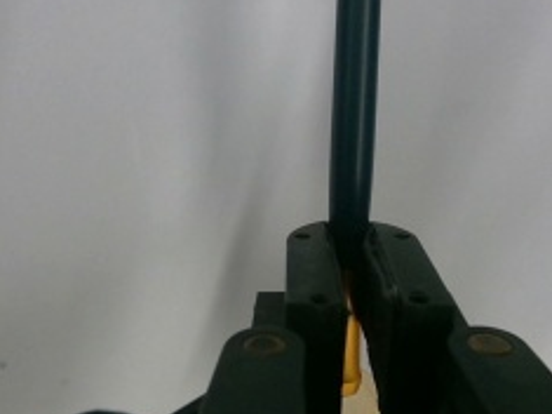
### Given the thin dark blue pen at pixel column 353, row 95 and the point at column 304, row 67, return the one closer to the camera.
the thin dark blue pen at pixel column 353, row 95

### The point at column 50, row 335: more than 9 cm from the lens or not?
yep

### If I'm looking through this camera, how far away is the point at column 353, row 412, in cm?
9.6 cm

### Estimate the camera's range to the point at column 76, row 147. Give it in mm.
128 mm

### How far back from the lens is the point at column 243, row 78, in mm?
127 mm

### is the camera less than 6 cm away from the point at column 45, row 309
nope

